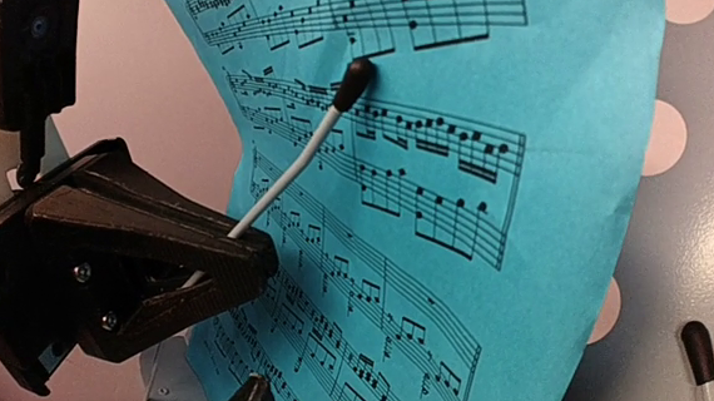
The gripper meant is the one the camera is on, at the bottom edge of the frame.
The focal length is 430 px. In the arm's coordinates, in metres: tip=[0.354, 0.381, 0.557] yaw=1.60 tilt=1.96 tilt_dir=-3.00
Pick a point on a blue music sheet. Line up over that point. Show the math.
Blue music sheet: pixel (447, 236)
Spot straight below the gripper: (382, 392)
Gap right in the image ≈ 0.003 m
Gap up in the image ≈ -0.012 m (as if seen from straight overhead; perspective puts the point's pixel above the landing spot)
Image right, in the arm's axes = (cos(yaw), sin(yaw)) = (cos(1.60), sin(1.60)) = (-0.029, 1.000)
Image up, in the arm's axes = (-sin(yaw), cos(yaw)) = (-1.000, -0.029)
Move = gap right * image right + gap up * image up = 0.003 * (-0.029, 1.000) + (-0.012) * (-1.000, -0.029) = (0.012, 0.003) m
Target = tip + move = (0.354, 0.381) + (0.012, 0.003) = (0.366, 0.384) m
Length of the move = sqrt(0.012^2 + 0.003^2) = 0.012 m
Already lined up (within 0.02 m)? 0.012 < 0.02, so yes
